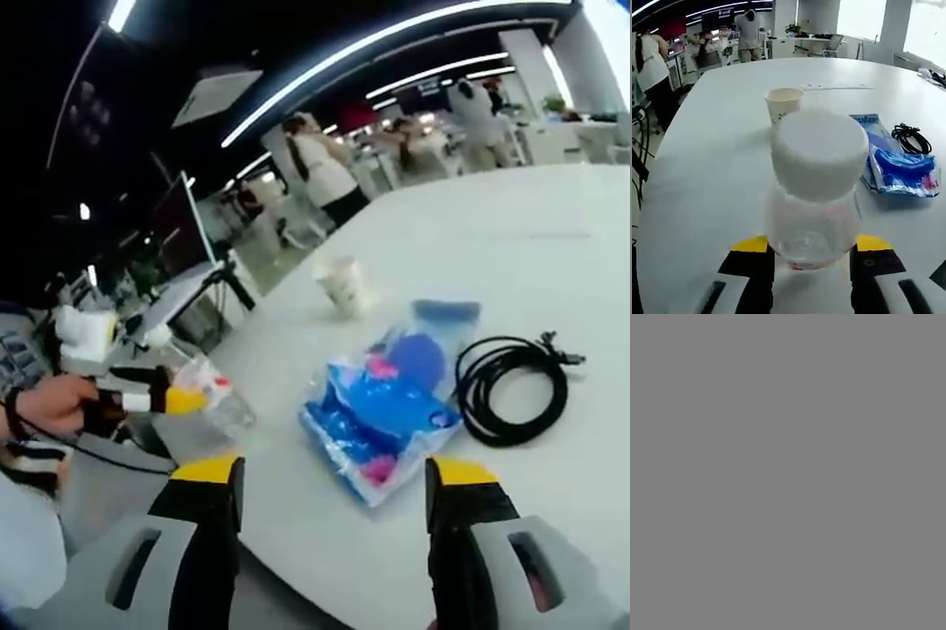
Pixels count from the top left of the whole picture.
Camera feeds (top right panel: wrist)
Question: Distance of the paper cup at pixel (784, 103) from the lens?
1: 2.3 in 2: 10.9 in 3: 23.7 in 4: 5.0 in
Answer: 2: 10.9 in

Question: How far is it from the spot at pixel (902, 43) over to the spot at pixel (757, 67)?
1: 220.7 in 2: 109.5 in
Answer: 2: 109.5 in

Question: What depth does the camera see the spot at pixel (772, 67) at?
1: 62.9 in 2: 29.9 in
Answer: 2: 29.9 in

Question: Could you work out the distance between the spot at pixel (811, 136) and the paper cup at pixel (784, 103)?
1: 24.2 in 2: 5.9 in 3: 15.1 in 4: 9.5 in
Answer: 4: 9.5 in

Question: how far away is the spot at pixel (896, 227) from the spot at pixel (727, 224)
1: 9.4 in 2: 6.3 in 3: 4.2 in
Answer: 1: 9.4 in

Question: How far away does the spot at pixel (902, 43) sit from the point where this was shot?
1: 34.3 in 2: 73.5 in 3: 7.5 in 4: 16.0 in
Answer: 2: 73.5 in

